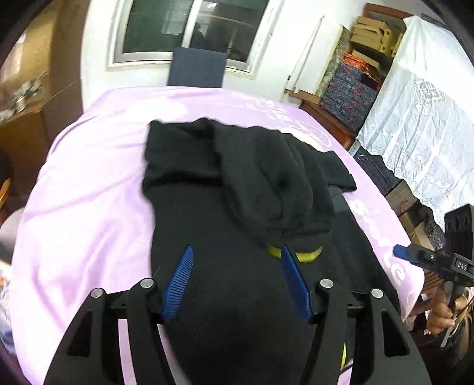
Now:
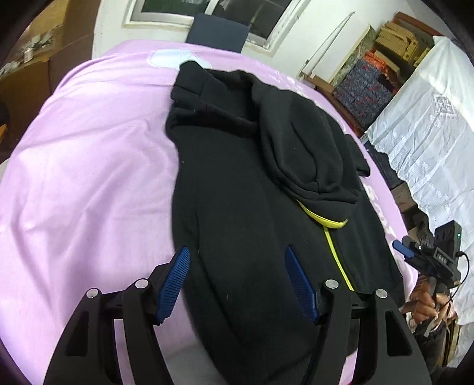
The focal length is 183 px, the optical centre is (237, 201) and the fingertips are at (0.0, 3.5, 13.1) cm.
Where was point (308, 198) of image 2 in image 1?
[275, 239]
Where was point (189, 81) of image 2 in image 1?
[156, 142]
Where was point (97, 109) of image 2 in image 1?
[83, 178]
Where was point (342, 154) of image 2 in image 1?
[313, 182]
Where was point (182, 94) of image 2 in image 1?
[152, 155]
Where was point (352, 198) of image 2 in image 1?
[324, 228]
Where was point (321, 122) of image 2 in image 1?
[287, 153]
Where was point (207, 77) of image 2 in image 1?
[171, 135]
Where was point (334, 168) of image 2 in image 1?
[301, 202]
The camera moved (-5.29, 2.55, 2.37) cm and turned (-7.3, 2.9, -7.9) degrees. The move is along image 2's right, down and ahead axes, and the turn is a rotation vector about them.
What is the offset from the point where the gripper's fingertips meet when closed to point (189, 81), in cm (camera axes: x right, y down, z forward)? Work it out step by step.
Same point in image 1: (156, 142)
Lens distortion: large, but it mostly cancels out here
Corrected for the turn = (156, 142) rotated by (7.3, -2.9, 7.9) degrees = (151, 101)
Parallax in x = 151 - 189 = -38 px
Pixels from centre = 151 - 237 = -86 px
Depth = (focal length · move right - pixels from centre · move ahead) / parallax = (183 · (-5.29) - (-86) · 2.37) / (-38) = (-968.07 - (-203.82)) / (-38) = -764.25 / (-38) = 20.1 cm
Right of the camera ≈ -6.4 cm
Down from the camera ≈ -16.1 cm
Offset = (right, down, depth) - fingertips = (-6.4, -16.1, 20.1) - (0.0, 3.5, 13.1) = (-6.4, -19.6, 7.0) cm
Would the fingertips close on that exact spot? no
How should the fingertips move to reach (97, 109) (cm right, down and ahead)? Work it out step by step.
Same point in image 1: (83, 178)
Lens distortion: too large to triangulate
Estimated depth ≈ 16.1 cm
Right of the camera ≈ -18.0 cm
Down from the camera ≈ -11.8 cm
Offset = (right, down, depth) - fingertips = (-18.0, -11.8, 16.1) - (0.0, 3.5, 13.1) = (-18.0, -15.3, 3.0) cm
Would the fingertips close on that exact spot? no
